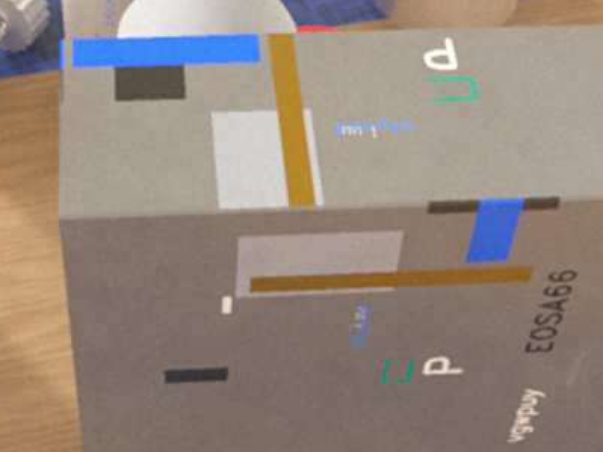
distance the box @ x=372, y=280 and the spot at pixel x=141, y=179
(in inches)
2.7 in
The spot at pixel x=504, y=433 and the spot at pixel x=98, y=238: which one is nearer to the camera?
The spot at pixel x=98, y=238
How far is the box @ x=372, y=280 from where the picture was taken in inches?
15.2 in
